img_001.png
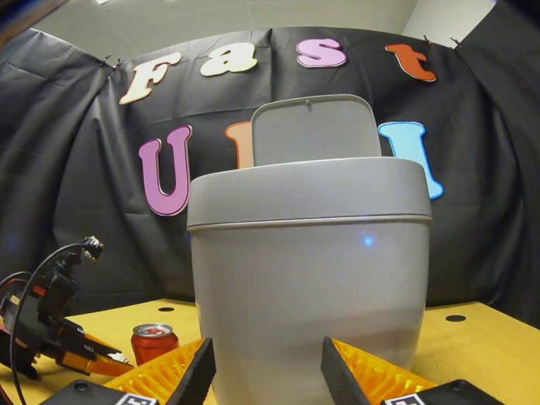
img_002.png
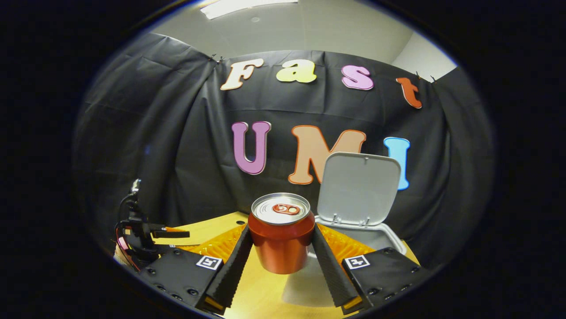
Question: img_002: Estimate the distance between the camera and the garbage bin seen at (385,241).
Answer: 0.210 m.

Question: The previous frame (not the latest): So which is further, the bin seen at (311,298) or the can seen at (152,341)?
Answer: The can.

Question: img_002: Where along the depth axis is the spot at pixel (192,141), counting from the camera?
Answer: 0.717 m.

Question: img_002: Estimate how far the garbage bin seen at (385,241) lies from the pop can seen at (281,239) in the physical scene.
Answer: 0.293 m.

